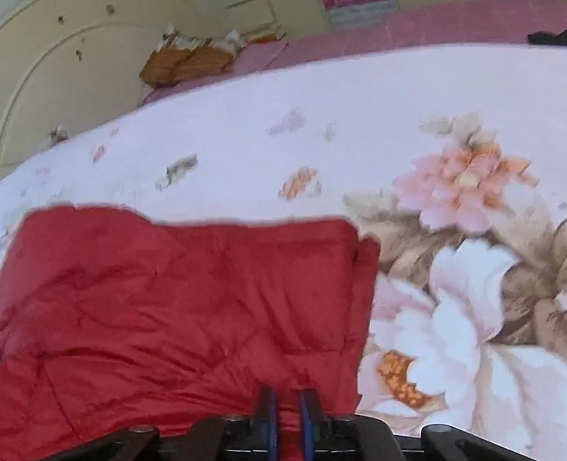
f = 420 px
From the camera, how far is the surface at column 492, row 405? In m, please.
0.146

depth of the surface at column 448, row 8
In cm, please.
166.2

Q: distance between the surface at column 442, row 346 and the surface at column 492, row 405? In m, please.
0.037

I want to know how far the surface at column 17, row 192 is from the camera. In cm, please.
59.7

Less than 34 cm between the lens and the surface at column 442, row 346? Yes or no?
Yes

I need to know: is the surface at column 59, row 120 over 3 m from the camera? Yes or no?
No

